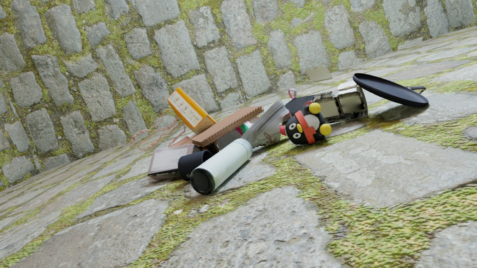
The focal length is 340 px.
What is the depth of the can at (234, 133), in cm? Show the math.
Edge pixels: (217, 146), (252, 124)
Actual size across the line of sight ≈ 13.7 cm
Size in pixels = √((252 - 217)² + (146 - 124)²) = 41 px
Distance from the camera = focal length · actual size / size in pixels = 340 · 13.7 / 41 = 113.6 cm
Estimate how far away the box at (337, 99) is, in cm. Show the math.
Edge pixels: (323, 66), (335, 121)
Actual size across the line of sight ≈ 16.2 cm
Size in pixels = √((335 - 323)² + (121 - 66)²) = 56 px
Distance from the camera = focal length · actual size / size in pixels = 340 · 16.2 / 56 = 98.4 cm
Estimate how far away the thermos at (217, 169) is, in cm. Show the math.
Edge pixels: (193, 188), (251, 145)
Actual size across the line of sight ≈ 18.0 cm
Size in pixels = √((251 - 193)² + (188 - 145)²) = 72 px
Distance from the camera = focal length · actual size / size in pixels = 340 · 18.0 / 72 = 85.0 cm
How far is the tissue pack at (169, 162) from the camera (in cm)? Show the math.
Edge pixels: (151, 157), (200, 150)
Actual size across the line of sight ≈ 15.0 cm
Size in pixels = √((200 - 151)² + (157 - 150)²) = 49 px
Distance from the camera = focal length · actual size / size in pixels = 340 · 15.0 / 49 = 104.1 cm
